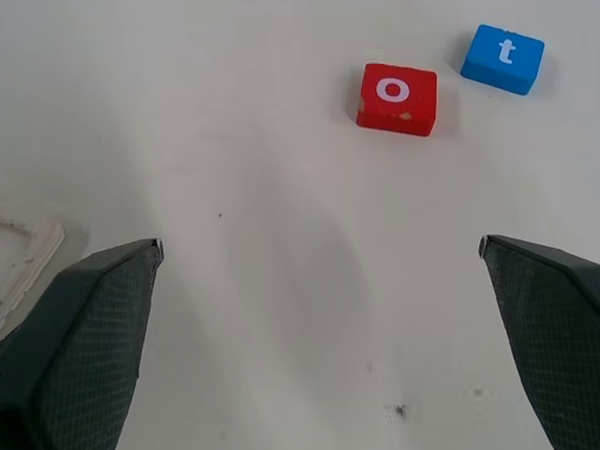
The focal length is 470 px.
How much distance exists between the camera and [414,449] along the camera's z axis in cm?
13.2

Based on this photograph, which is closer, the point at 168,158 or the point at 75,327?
the point at 75,327

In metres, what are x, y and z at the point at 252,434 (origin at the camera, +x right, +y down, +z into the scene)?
(-0.014, 0.060, 0.136)

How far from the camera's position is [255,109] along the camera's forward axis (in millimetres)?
211

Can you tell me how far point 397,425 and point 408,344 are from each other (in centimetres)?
2.5

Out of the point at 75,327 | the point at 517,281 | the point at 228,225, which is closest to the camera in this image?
the point at 75,327

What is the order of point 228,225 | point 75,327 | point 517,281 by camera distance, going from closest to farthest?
point 75,327, point 517,281, point 228,225

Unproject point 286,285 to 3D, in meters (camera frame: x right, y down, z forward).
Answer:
(-0.004, 0.021, 0.162)

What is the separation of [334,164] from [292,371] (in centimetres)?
8.5

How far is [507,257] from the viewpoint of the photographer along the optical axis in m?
0.093

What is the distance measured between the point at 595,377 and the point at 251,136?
0.161 m

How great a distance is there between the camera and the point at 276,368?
0.482 ft

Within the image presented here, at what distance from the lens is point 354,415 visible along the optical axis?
139 millimetres

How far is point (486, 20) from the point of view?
24.3cm

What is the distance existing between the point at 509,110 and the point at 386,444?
15.1 cm

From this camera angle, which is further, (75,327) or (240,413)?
(240,413)

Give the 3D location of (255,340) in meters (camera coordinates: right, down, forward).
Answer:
(-0.014, 0.037, 0.152)

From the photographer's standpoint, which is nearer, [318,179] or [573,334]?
[573,334]

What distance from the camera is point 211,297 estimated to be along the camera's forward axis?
6.30 inches

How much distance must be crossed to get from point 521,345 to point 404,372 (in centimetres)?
6.1

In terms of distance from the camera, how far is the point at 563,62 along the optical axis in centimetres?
22.4

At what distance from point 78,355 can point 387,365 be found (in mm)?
103

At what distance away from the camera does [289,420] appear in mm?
138
